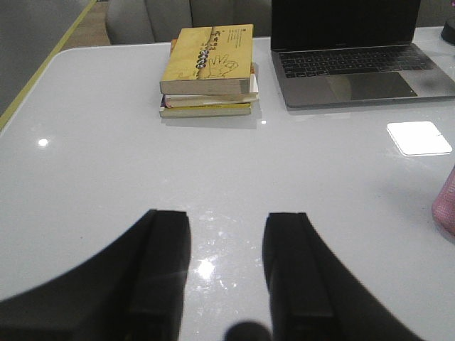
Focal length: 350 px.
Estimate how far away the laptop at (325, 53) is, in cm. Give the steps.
Real size ≈ 30.3 cm
Opposite edges: (271, 53), (424, 53)
Size in pixels = 424 - 271 = 153 px
Distance = focal length * real size / size in pixels = 350 * 30.3 / 153 = 69.3 cm
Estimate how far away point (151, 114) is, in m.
0.60
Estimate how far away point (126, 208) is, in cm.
44.6
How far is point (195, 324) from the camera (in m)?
0.34
